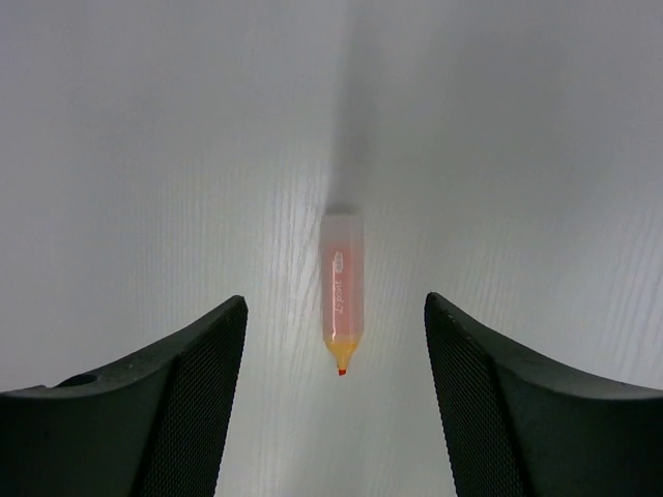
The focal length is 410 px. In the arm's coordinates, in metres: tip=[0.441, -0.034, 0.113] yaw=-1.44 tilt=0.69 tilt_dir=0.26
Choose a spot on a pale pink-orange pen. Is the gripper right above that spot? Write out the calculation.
Pale pink-orange pen: at (343, 295)
Where the gripper would land: (351, 249)
Gap right in the picture ≈ -0.005 m
Gap up in the picture ≈ -0.028 m
Picture right, in the arm's axes = (cos(yaw), sin(yaw)) = (cos(-1.44), sin(-1.44)) = (0.130, -0.991)
Picture up, in the arm's axes = (-sin(yaw), cos(yaw)) = (0.991, 0.130)
Move = gap right · picture right + gap up · picture up = -0.005 · (0.130, -0.991) + (-0.028) · (0.991, 0.130) = (-0.028, 0.001) m
New position = tip + move = (0.441, -0.034) + (-0.028, 0.001) = (0.413, -0.033) m
Length of the move = √((-0.028)² + 0.001²) = 0.028 m
Lined up (within 0.02 m)? 0.028 ≥ 0.02, so no
